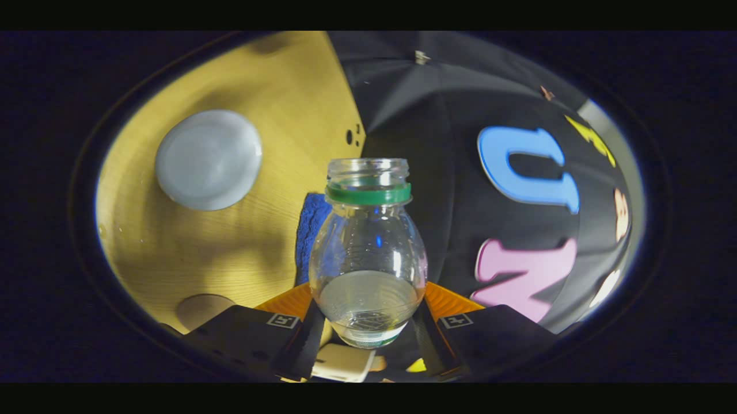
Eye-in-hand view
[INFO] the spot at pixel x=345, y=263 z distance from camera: 8.1 centimeters.
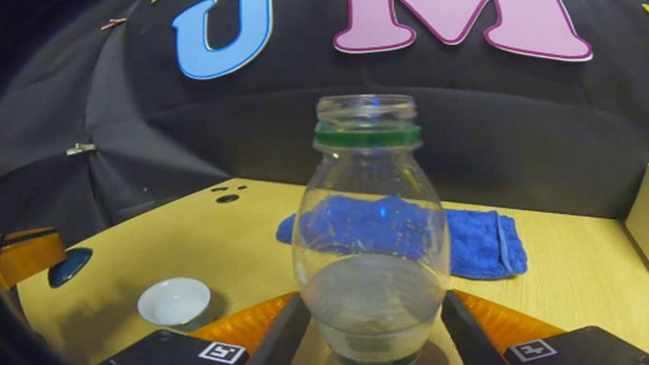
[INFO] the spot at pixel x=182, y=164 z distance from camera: 59.6 centimeters.
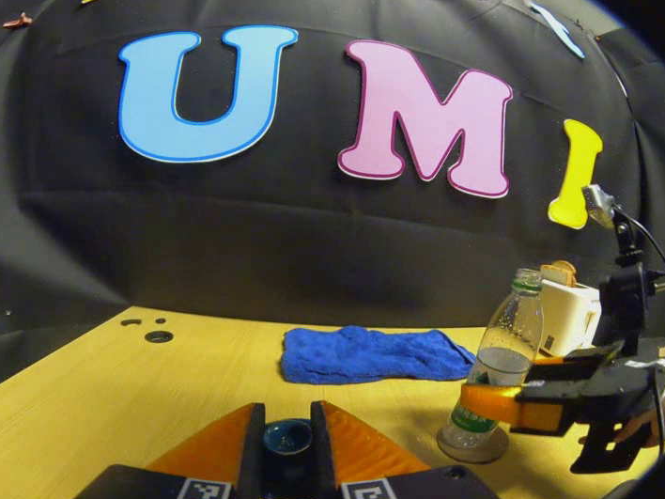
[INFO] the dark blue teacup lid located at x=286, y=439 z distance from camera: 10.8 centimeters.
